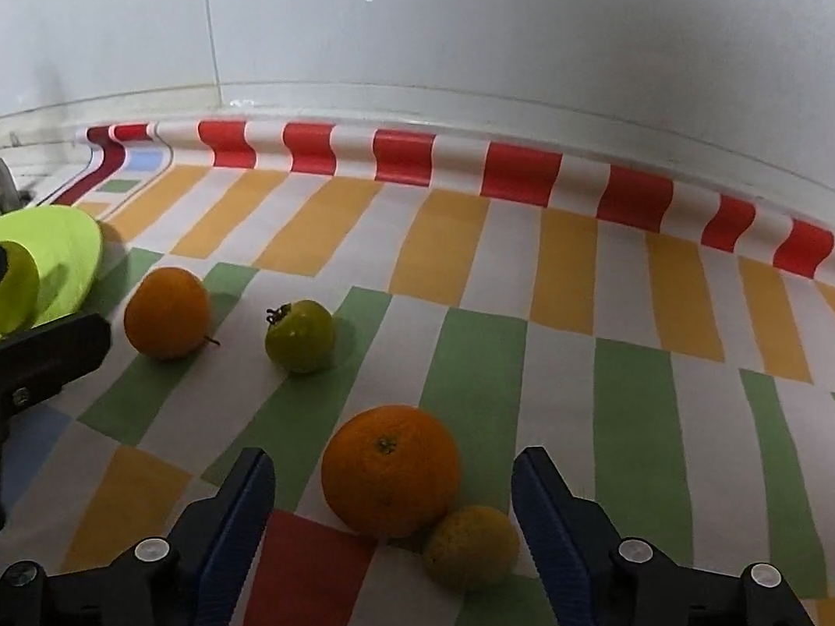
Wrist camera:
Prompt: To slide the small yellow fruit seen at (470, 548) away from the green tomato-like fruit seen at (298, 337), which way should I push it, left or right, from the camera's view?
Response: right

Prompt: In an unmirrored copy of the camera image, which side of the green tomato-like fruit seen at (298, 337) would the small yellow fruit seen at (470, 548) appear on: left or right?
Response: right

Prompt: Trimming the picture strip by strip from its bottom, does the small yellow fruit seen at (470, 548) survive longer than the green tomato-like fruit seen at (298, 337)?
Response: no

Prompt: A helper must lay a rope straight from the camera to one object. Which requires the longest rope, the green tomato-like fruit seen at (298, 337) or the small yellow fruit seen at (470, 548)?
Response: the green tomato-like fruit

